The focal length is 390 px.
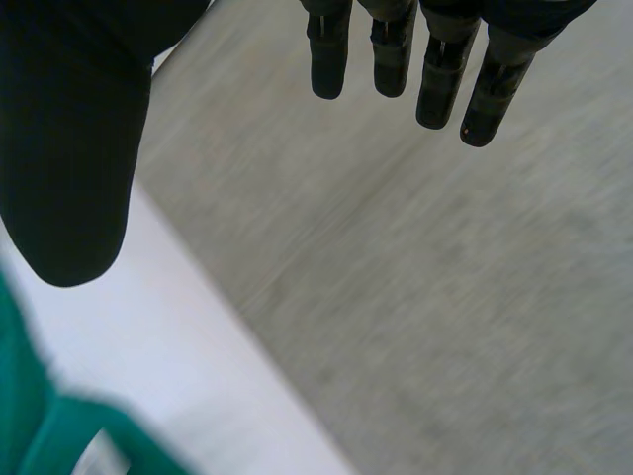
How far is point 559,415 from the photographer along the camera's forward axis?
58.6cm

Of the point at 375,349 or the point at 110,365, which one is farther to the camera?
the point at 375,349

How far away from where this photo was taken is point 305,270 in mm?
750

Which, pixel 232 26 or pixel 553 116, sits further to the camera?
pixel 232 26

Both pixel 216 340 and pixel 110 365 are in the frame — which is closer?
pixel 110 365

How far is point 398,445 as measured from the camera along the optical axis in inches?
25.96

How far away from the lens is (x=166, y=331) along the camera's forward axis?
0.593 metres

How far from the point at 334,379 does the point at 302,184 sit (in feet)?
1.224

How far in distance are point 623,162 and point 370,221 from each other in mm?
400

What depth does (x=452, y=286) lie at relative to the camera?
2.156 ft

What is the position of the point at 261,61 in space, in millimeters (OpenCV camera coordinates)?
(-110, -371, 835)

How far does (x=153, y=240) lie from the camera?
30.27 inches

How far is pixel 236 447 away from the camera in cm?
52.2

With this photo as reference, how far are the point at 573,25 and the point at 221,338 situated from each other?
31.18 inches

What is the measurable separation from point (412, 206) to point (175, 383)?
0.474m

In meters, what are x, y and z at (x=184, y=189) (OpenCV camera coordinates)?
(-0.287, -0.100, 0.869)

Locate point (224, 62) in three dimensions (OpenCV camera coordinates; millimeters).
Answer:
(-199, -384, 869)

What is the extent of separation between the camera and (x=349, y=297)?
716 millimetres

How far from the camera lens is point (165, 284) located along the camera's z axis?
0.685 m

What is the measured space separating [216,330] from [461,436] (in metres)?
0.448

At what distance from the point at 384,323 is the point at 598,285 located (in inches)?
13.17
